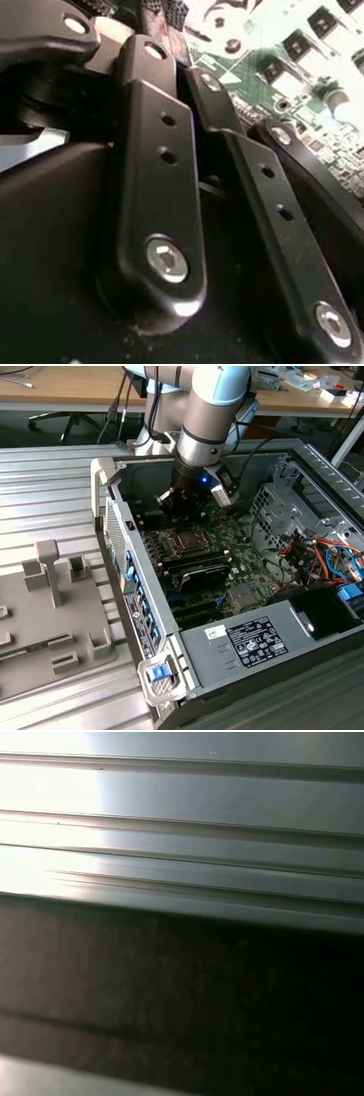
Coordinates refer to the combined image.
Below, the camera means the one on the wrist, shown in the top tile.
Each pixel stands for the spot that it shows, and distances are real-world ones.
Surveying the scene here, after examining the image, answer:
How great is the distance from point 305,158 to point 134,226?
0.234 feet

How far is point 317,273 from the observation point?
3.49 inches

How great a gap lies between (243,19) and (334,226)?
0.068 meters

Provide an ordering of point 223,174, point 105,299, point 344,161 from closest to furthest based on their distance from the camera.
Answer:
point 105,299 < point 223,174 < point 344,161

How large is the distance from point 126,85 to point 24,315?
5.9 cm

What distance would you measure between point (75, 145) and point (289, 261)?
42 mm

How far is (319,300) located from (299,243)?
12 millimetres

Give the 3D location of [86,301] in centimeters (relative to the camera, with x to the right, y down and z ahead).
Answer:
(-1.3, 1.6, 6.7)

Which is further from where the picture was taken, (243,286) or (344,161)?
(344,161)

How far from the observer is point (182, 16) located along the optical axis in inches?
5.68

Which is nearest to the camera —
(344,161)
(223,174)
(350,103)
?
(223,174)

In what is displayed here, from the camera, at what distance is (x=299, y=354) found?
3.03 inches

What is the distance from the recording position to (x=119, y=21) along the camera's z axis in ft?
0.475

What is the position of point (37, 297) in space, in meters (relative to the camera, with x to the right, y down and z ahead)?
(-0.018, 0.015, 0.063)

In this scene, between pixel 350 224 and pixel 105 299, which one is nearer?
pixel 105 299

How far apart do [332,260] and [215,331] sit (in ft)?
0.160

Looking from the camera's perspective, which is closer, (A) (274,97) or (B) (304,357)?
(B) (304,357)

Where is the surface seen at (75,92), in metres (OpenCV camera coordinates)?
(-0.025, -0.021, 0.116)

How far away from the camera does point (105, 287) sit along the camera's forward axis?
69 mm

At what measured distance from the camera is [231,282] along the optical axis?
0.284 feet

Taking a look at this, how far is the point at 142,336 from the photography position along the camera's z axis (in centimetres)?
6.8

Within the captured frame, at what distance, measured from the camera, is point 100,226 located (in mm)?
78

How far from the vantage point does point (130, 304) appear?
0.067 meters
